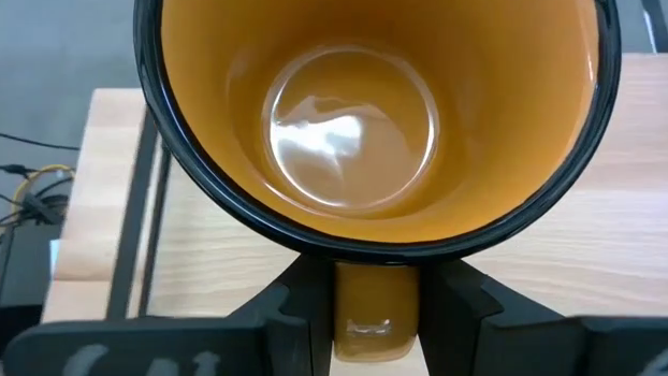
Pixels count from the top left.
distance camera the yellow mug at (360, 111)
Depth: 5.1 inches.
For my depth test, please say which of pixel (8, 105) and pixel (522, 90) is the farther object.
That's pixel (8, 105).
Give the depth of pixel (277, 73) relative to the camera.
Around 5.1 inches.
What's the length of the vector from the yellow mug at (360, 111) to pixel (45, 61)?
Approximately 63.0 inches.
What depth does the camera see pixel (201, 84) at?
3.7 inches.
